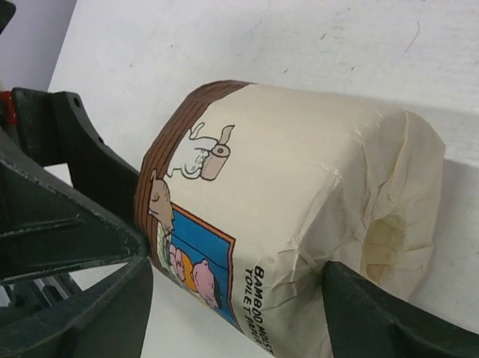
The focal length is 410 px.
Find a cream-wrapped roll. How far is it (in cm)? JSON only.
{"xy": [290, 177], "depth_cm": 14.2}
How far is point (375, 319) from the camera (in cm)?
9.2
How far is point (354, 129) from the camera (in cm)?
14.2
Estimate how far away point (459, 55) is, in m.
0.211
